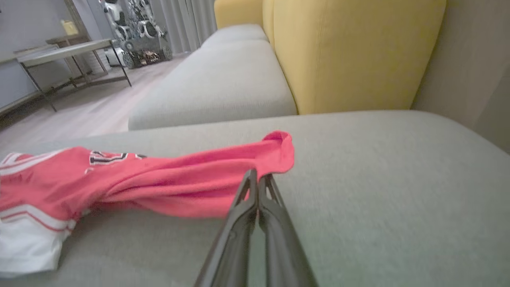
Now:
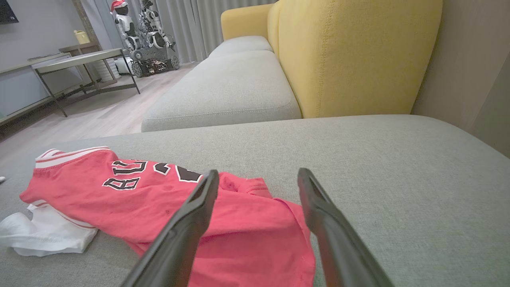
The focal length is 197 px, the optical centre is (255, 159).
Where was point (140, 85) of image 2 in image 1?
[132, 77]
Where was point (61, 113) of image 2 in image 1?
[50, 108]
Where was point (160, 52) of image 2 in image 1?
[152, 42]
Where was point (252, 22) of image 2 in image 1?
[246, 10]
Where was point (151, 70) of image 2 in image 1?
[143, 61]
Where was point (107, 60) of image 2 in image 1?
[97, 52]
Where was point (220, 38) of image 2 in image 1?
[214, 27]
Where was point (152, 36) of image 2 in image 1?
[143, 25]
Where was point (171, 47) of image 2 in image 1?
[163, 36]
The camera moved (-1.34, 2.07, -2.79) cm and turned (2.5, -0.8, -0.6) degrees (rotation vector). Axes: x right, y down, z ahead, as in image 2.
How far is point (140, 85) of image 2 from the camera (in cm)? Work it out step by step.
Match in image 1: (132, 77)
Lens distortion: small
Corrected for the turn = (132, 77) rotated by (-2.5, 0.8, 0.6) degrees = (139, 86)
Shift in x = 139 − 140 = -1 px, too small to triangulate
Depth ≈ 250.0 cm
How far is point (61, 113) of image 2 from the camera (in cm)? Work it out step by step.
Match in image 1: (50, 108)
Lens distortion: too large to triangulate
Depth ≈ 193.3 cm
